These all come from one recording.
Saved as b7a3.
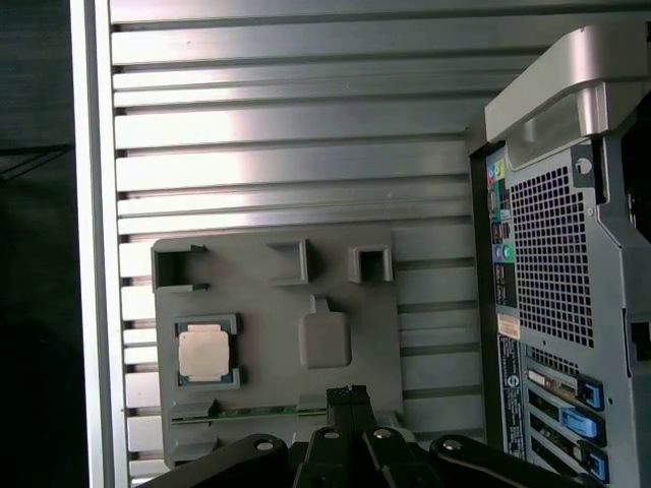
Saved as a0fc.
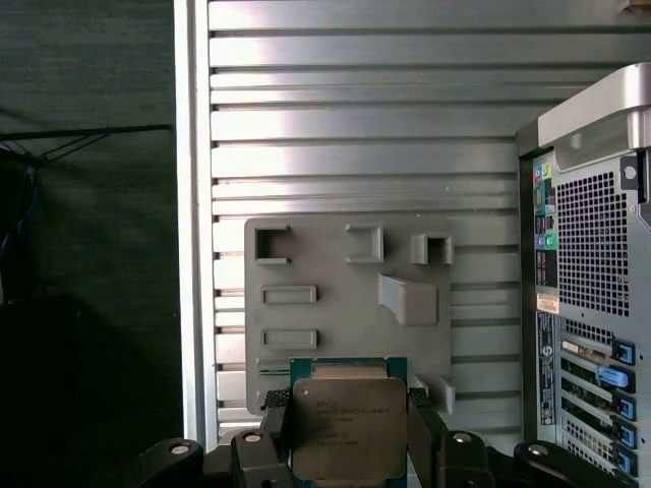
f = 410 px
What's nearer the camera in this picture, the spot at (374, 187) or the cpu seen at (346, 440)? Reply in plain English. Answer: The cpu seen at (346, 440) is closer to the camera.
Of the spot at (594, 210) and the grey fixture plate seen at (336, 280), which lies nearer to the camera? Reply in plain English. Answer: The spot at (594, 210) is the nearer one.
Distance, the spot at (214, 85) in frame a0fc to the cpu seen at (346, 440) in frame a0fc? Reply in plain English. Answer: Roughly 397 mm in a straight line.
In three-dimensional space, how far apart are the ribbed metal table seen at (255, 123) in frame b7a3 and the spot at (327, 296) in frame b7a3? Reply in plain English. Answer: Around 174 mm.
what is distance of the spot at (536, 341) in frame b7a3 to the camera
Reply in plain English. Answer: The camera is 294 mm from the spot at (536, 341) in frame b7a3.
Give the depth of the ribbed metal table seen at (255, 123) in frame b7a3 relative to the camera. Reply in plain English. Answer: Roughly 378 mm.
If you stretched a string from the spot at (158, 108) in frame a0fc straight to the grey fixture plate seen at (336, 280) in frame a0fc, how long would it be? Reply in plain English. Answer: I get 1109 mm.
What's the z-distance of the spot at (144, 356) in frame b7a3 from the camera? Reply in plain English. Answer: The spot at (144, 356) in frame b7a3 sits about 369 mm away.
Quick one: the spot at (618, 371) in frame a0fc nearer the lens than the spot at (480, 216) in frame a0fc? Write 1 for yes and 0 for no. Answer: 1
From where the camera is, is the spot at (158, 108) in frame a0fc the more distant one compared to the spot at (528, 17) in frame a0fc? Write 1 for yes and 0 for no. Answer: 1
